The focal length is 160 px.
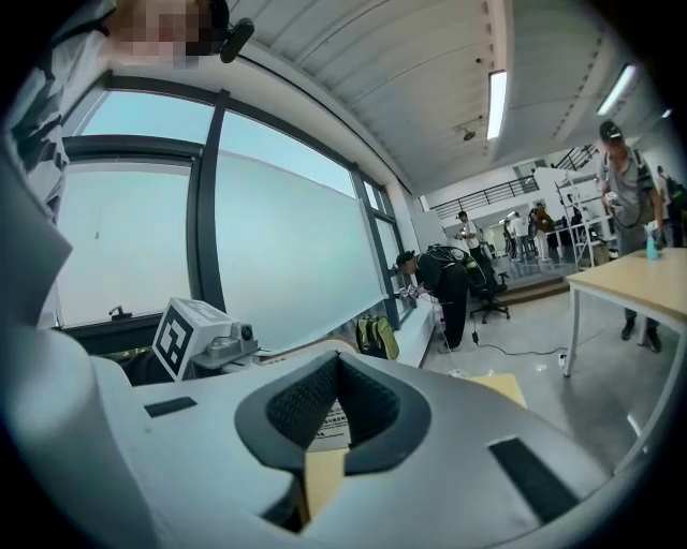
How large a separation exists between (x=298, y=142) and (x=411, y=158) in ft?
6.641

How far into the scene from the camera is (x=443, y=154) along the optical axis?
87.35 inches

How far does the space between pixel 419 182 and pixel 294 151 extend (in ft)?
9.997

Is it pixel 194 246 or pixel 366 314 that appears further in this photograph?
pixel 366 314

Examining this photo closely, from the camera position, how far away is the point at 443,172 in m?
2.755

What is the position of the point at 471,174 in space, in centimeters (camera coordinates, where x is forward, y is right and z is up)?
(249.2, 273.4, 204.9)

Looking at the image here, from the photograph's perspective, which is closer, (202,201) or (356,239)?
(202,201)

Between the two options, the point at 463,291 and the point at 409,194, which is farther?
the point at 409,194

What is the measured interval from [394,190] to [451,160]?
1403mm

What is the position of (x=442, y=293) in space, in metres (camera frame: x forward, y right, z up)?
(1.557, 1.103, -0.217)

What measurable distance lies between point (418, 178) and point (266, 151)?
3167 millimetres

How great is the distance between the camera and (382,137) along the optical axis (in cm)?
182.0

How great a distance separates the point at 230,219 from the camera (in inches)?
29.39

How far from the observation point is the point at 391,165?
224.8cm

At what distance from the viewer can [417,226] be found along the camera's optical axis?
7.821ft

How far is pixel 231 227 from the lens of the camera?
74.6 cm

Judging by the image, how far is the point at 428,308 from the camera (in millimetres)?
2238

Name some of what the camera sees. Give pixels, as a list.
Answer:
- stand [334, 421]
